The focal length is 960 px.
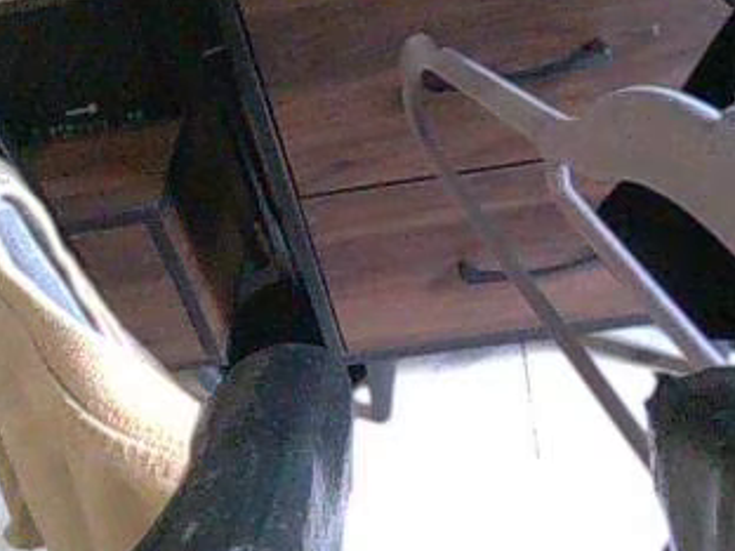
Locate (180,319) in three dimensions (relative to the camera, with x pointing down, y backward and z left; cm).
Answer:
(4.7, -102.0, 19.7)

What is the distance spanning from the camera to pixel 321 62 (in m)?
0.788

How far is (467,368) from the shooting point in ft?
3.893

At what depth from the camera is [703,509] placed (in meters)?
0.085

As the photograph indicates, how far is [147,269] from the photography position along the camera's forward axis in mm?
968

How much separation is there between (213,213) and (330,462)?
100.7 centimetres

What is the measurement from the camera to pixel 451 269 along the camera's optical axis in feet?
3.149

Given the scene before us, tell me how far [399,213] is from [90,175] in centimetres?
31.5

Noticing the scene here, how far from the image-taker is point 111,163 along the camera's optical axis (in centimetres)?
97.7

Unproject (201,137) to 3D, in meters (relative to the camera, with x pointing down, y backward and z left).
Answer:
(-0.147, -1.040, 0.177)

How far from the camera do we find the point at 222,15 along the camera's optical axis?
75.8 cm

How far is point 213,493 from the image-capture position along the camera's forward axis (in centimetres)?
7.0

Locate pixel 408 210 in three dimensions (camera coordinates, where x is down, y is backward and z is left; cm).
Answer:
(-6.0, -90.1, -4.0)

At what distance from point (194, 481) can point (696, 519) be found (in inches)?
1.85

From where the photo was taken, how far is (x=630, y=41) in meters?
0.783
